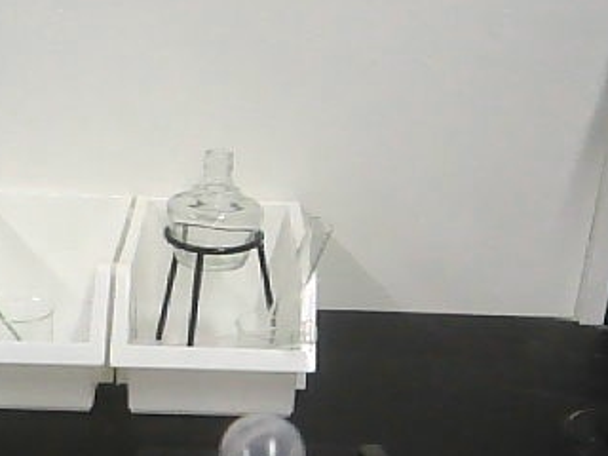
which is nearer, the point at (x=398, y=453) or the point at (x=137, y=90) the point at (x=398, y=453)
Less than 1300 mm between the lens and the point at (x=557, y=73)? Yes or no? yes
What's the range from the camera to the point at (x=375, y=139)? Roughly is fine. 870 mm
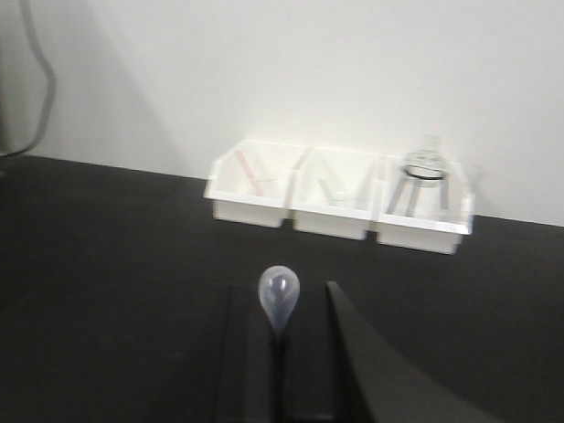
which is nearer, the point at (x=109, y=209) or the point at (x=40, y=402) the point at (x=40, y=402)
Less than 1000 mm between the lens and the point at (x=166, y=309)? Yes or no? yes
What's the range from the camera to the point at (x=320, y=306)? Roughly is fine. 108 mm
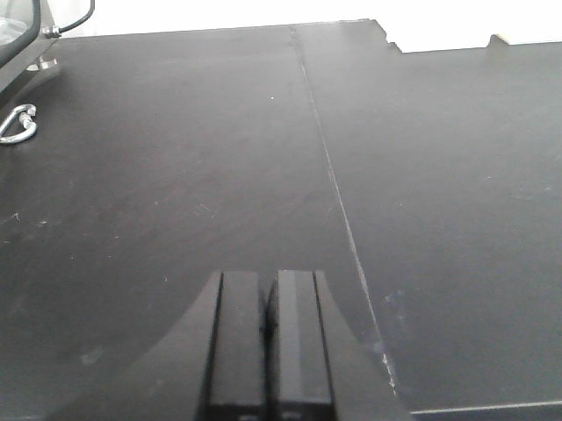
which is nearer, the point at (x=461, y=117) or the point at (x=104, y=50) the point at (x=461, y=117)
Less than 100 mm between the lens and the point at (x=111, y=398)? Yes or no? yes
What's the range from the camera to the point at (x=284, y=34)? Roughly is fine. 760 mm
